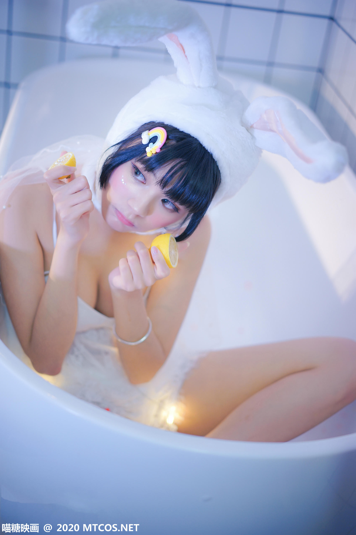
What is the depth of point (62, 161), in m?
1.337
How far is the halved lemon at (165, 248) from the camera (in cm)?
132.0
